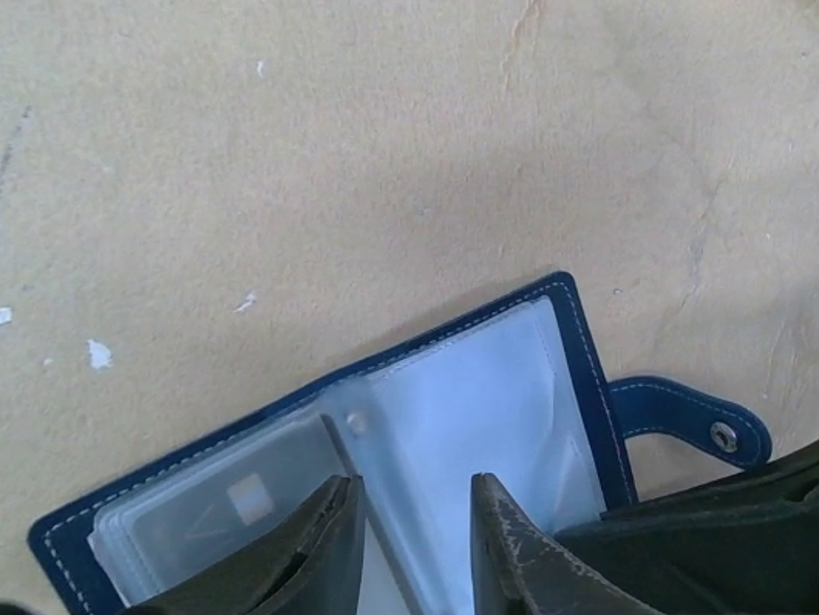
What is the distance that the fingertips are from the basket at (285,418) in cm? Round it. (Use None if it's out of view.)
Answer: None
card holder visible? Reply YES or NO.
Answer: YES
